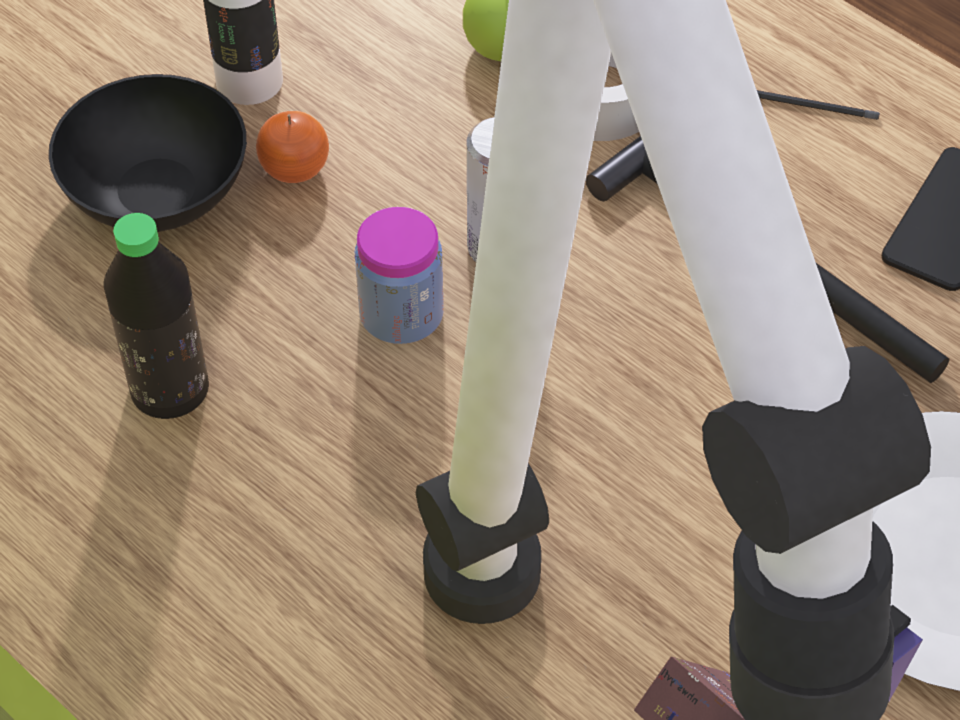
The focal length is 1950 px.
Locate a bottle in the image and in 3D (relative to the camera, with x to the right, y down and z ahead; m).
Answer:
(155, 322), at (-0.237, -0.027, 1.424)

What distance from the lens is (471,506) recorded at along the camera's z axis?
130.8cm

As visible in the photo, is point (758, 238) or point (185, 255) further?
point (185, 255)

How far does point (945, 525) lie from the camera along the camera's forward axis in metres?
1.46

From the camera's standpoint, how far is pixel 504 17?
170.0cm

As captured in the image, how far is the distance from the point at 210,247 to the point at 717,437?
2.872 ft

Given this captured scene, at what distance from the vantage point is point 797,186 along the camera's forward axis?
166.5 centimetres

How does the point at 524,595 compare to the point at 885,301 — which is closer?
the point at 524,595

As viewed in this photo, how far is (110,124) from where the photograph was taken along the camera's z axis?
1672mm

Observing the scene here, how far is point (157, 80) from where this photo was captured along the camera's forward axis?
5.467 feet

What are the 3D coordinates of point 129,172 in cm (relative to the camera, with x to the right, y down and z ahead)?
(-30.1, -16.1, 167.0)

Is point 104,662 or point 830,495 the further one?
point 104,662

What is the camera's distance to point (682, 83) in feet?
2.56

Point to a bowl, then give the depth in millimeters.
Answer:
(148, 150), 1682 millimeters

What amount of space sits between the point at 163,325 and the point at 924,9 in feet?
5.59

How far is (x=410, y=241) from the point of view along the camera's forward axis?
4.921 ft

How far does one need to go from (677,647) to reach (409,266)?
13.82 inches

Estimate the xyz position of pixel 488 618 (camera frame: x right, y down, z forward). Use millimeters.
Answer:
(6, 186, 1402)

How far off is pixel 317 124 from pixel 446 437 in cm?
31.1
